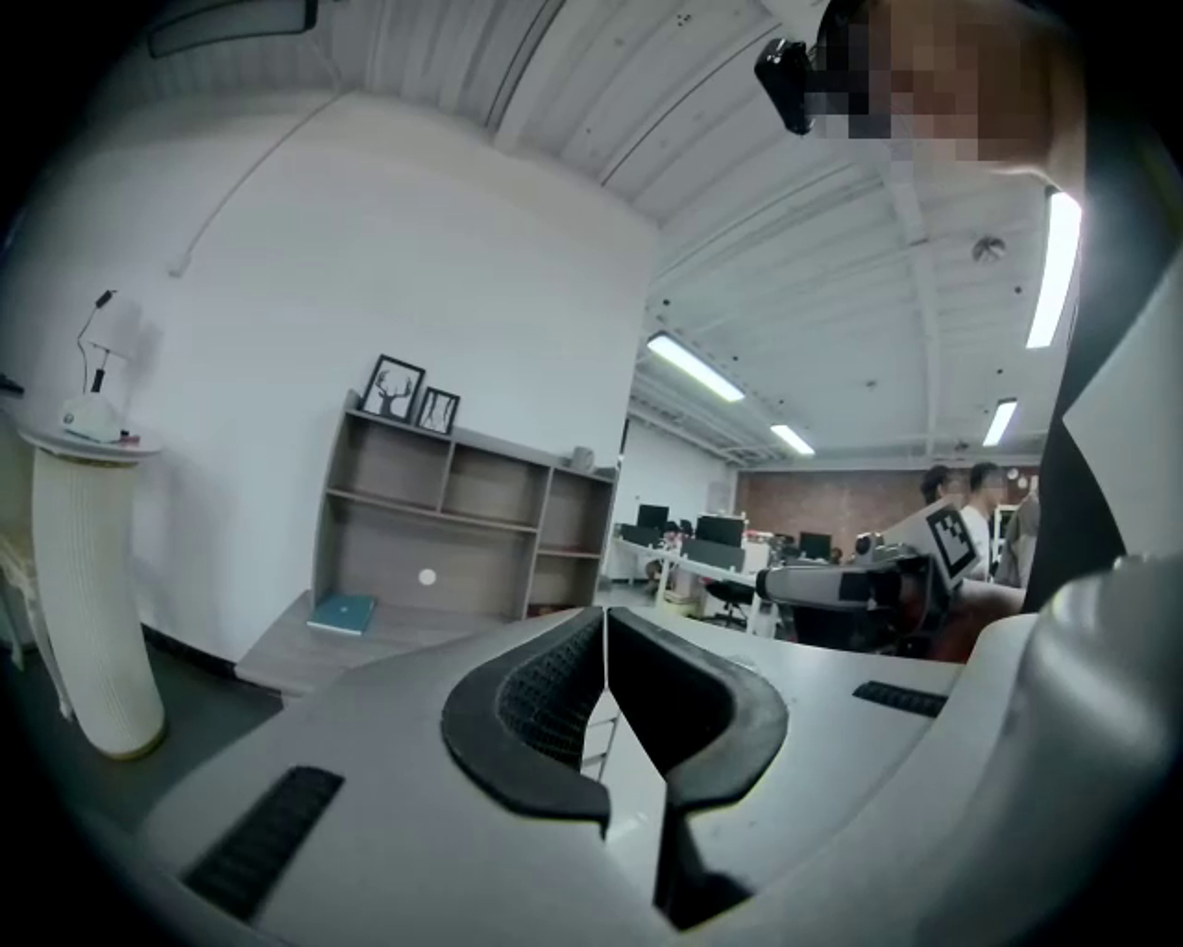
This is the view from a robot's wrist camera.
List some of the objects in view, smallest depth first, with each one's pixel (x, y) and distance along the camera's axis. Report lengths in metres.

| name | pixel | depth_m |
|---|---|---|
| black picture frame | [376, 402] | 0.678 |
| black picture frame | [433, 417] | 0.786 |
| grey wooden shelf | [461, 533] | 0.847 |
| black computer monitor | [729, 531] | 2.768 |
| white desk | [762, 622] | 2.797 |
| black office chair | [734, 596] | 2.846 |
| black computer monitor | [812, 546] | 3.872 |
| black computer monitor | [649, 516] | 3.876 |

